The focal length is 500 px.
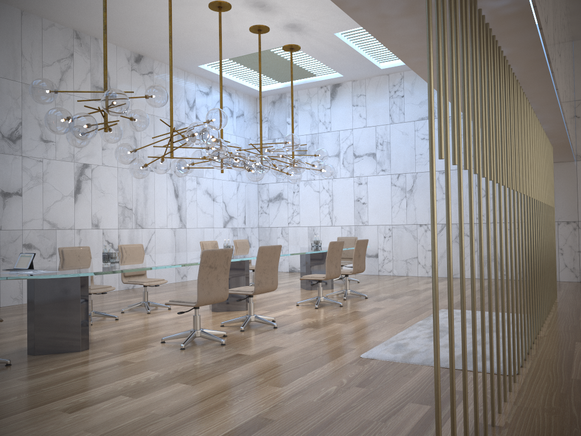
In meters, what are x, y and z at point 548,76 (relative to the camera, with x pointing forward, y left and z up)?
(4.47, -2.29, 1.25)

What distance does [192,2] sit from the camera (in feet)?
27.6

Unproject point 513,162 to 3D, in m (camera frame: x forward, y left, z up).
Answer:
(3.95, -1.75, 0.43)

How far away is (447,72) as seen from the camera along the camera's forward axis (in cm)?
219

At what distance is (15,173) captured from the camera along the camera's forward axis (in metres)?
8.41

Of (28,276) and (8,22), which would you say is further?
(8,22)

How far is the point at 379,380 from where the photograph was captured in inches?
154

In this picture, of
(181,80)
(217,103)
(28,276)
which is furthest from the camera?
(217,103)

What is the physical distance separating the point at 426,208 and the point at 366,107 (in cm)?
303

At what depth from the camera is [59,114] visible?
16.9 ft

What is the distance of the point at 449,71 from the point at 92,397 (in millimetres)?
3808

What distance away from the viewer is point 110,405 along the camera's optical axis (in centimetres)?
345

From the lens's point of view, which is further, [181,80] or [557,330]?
[181,80]

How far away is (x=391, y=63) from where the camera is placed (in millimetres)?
11961

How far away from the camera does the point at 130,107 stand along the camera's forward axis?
34.6ft

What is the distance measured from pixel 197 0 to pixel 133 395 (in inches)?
267

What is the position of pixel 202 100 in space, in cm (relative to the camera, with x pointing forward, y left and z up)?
(1253, 220, 292)

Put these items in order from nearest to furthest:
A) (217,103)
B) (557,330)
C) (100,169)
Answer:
(557,330) < (100,169) < (217,103)

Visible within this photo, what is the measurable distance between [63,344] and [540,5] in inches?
196

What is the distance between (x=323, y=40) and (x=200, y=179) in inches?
177

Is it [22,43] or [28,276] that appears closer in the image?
[28,276]

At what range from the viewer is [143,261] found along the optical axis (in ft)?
19.1

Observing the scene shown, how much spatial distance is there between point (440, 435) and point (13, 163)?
27.8 ft
